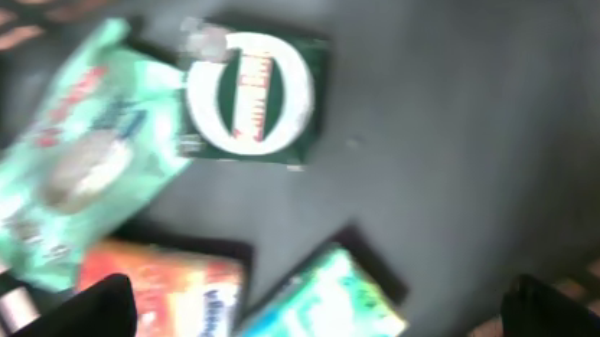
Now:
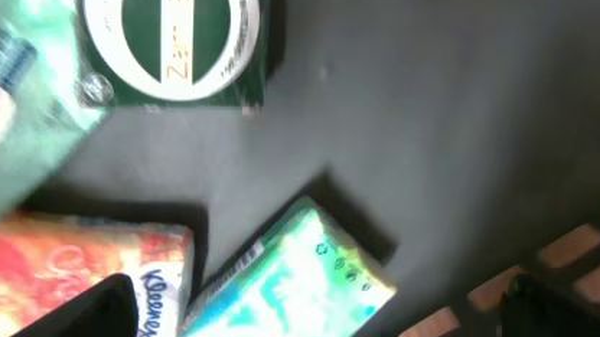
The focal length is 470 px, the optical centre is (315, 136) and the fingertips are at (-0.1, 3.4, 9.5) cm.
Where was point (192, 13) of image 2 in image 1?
[264, 94]
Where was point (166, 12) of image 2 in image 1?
[241, 92]
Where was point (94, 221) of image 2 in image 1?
[169, 248]
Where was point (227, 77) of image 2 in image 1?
[285, 140]
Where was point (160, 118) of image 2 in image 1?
[226, 170]
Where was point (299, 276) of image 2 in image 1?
[327, 303]
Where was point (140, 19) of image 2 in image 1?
[223, 96]
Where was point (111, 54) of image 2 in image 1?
[201, 119]
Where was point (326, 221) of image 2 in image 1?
[351, 260]
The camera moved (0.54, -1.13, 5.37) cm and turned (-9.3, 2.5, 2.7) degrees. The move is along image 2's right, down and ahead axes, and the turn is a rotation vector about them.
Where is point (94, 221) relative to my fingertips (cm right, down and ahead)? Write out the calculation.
Same point in image 1: (169, 248)
Lens distortion: small
With the camera's turn undone = (169, 248) rotated by (9.3, -2.5, -2.7) degrees = (154, 178)
Disparity in x = 154 - 94 = 60 px
Pixels from centre = 154 - 315 = -161 px
Depth = (focal length * move right - pixels from centre * move ahead) / disparity = (470 * 0.54 - (-161) * 5.37) / 60 = (253.8 - (-864.57)) / 60 = 1118.37 / 60 = 18.6 cm
Right of the camera = (x - centre x) * depth / focal length = (94 - 315) * 18.6 / 470 = -8.7 cm
Down from the camera = (y - centre y) * depth / focal length = (221 - 136) * 18.6 / 470 = 3.4 cm
From the fingertips = (right, down, depth) - fingertips = (-8.7, 3.4, 18.6) - (-0.1, 3.4, 9.5) = (-8.6, 0.0, 9.1) cm
Would closing now pinch that exact spot? no
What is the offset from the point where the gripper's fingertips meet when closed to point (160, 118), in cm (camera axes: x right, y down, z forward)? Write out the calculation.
Same point in image 1: (226, 170)
Lens distortion: small
With the camera's turn undone = (226, 170) rotated by (9.3, -2.5, -2.7) degrees = (204, 98)
Disparity in x = 204 - 160 = 44 px
Pixels from centre = 204 - 315 = -111 px
Depth = (focal length * move right - pixels from centre * move ahead) / disparity = (470 * 0.54 - (-111) * 5.37) / 44 = (253.8 - (-596.07)) / 44 = 849.87 / 44 = 19.3 cm
Right of the camera = (x - centre x) * depth / focal length = (160 - 315) * 19.3 / 470 = -6.4 cm
Down from the camera = (y - centre y) * depth / focal length = (118 - 136) * 19.3 / 470 = -0.7 cm
From the fingertips = (right, down, depth) - fingertips = (-6.4, -0.7, 19.3) - (-0.1, 3.4, 9.5) = (-6.3, -4.1, 9.8) cm
Would closing now pinch that exact spot? no
